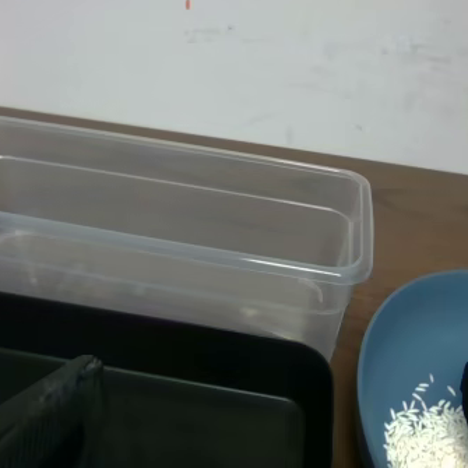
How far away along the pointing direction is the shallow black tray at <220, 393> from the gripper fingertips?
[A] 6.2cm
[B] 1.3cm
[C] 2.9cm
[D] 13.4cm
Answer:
D
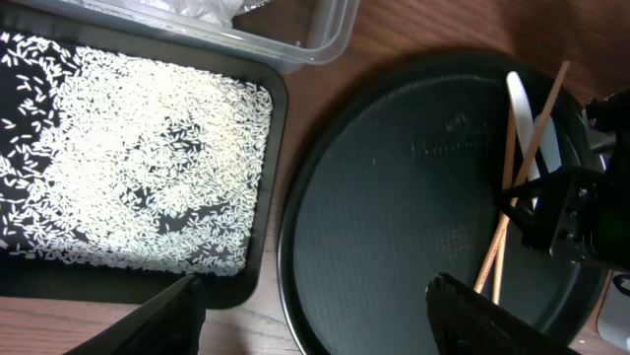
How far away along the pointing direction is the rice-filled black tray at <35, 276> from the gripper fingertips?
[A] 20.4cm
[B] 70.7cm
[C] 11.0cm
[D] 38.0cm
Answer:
C
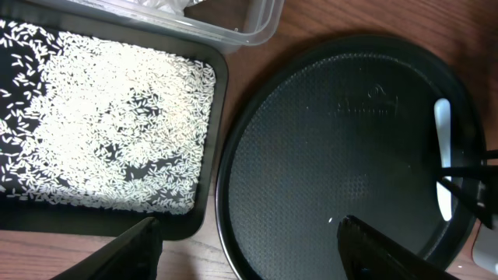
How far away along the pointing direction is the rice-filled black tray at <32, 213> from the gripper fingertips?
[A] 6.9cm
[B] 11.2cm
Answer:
B
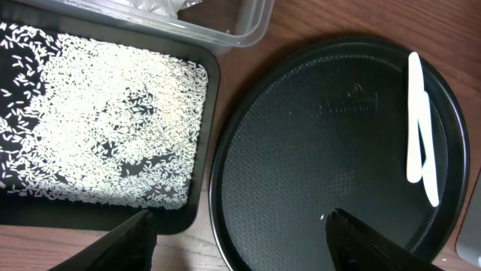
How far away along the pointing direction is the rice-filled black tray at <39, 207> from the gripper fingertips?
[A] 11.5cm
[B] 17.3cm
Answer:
A
